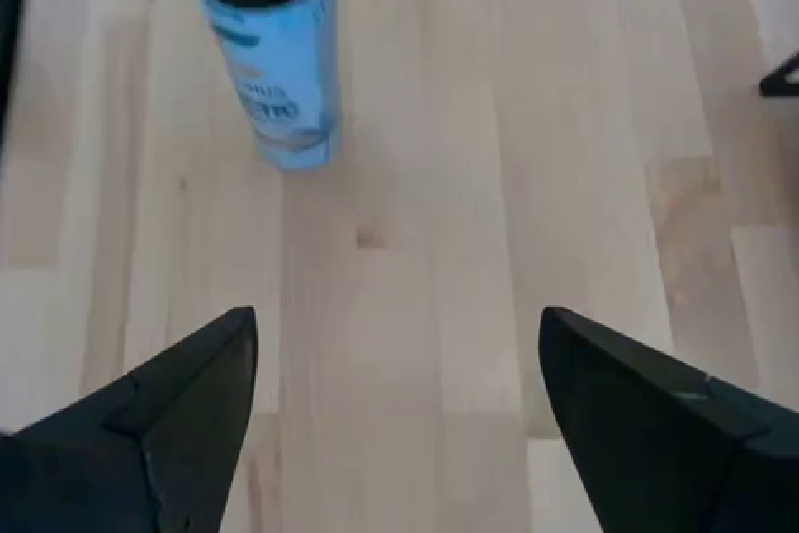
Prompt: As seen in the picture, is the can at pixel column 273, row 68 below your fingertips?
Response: no

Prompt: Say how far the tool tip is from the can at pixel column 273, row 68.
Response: 16.3 centimeters

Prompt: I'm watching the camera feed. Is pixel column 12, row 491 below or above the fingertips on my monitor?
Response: below

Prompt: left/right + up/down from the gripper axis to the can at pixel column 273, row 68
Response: left 4.4 centimeters; up 4.8 centimeters

